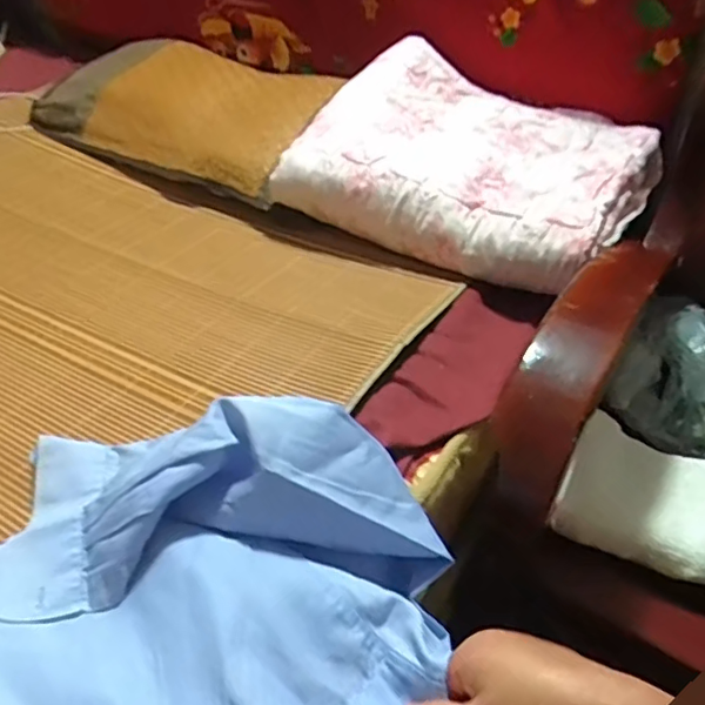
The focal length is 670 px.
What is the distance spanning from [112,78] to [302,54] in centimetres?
34.1

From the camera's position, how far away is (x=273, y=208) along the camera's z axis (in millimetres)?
947

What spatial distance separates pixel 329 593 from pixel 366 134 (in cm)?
62.6

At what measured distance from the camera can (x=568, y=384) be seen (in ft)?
1.82

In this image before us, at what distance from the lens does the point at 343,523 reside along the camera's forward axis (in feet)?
1.67

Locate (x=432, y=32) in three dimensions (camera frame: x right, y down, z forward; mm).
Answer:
(134, -533, 1108)

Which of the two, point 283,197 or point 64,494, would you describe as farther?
point 283,197

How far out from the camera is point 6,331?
0.75 metres

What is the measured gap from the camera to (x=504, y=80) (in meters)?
1.11

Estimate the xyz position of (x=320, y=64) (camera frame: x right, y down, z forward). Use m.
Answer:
(-0.058, -0.515, 1.188)

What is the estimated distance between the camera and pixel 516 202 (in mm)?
827

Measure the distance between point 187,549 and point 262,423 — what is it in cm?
10.6

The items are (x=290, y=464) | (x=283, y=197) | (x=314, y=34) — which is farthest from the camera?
(x=314, y=34)

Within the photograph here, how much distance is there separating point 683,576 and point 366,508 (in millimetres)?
341

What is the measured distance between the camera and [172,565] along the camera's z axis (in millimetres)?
483

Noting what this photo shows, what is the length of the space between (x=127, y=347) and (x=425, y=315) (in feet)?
1.09

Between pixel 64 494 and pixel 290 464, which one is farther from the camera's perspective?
pixel 64 494

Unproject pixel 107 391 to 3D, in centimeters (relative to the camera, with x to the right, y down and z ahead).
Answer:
(-25.3, 4.1, 68.7)

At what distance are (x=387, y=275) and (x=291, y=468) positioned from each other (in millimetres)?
405

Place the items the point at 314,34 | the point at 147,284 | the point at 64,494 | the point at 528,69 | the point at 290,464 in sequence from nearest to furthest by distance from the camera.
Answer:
the point at 290,464 < the point at 64,494 < the point at 147,284 < the point at 528,69 < the point at 314,34

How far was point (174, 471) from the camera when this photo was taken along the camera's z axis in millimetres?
489

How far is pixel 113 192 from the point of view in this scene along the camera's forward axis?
104.0 centimetres

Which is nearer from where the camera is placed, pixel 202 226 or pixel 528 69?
pixel 202 226
